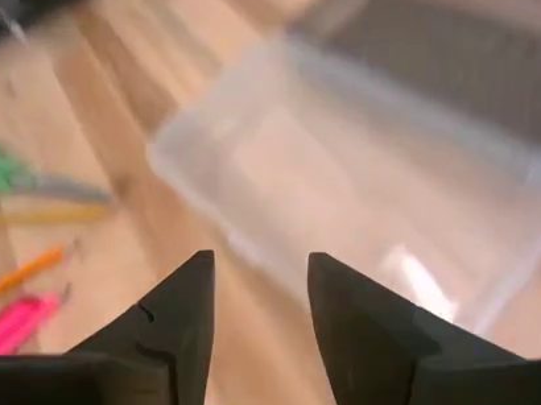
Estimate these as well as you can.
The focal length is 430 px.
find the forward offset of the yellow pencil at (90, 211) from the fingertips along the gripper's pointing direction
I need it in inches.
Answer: About 7.8 inches, forward only.
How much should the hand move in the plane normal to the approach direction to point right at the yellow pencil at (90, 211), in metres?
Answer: You'd move 0.109 metres left and 0.067 metres down.
